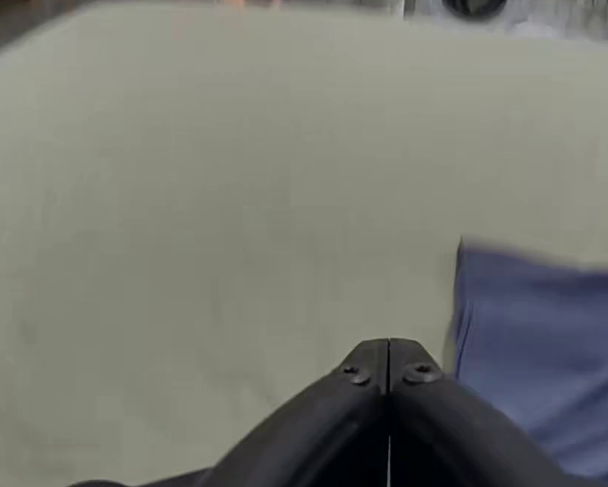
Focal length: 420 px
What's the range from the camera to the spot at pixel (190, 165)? The depth is 40 centimetres.
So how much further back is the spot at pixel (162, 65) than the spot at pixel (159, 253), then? The spot at pixel (162, 65) is farther by 27 centimetres.
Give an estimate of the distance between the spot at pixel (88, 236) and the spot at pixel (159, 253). I'd say 7 centimetres.
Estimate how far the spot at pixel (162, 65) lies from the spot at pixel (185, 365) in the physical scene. I'd say 50 centimetres.
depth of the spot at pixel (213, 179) Roughly 38 centimetres.
